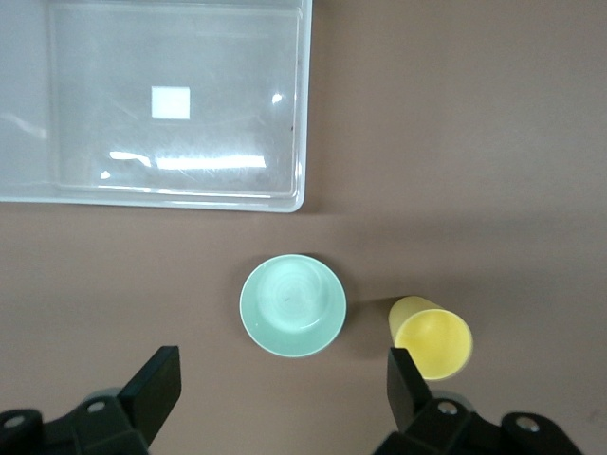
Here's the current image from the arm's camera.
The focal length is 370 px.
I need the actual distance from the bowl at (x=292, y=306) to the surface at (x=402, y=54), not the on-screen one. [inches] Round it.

About 13 inches, straight-line.

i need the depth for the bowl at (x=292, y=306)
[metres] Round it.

About 0.46 metres from the camera.

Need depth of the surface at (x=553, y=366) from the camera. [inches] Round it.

I'd say 18 inches.

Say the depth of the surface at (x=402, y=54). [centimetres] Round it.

It's about 42 centimetres away.

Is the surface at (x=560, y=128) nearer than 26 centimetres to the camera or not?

No

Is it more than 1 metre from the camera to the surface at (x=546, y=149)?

No

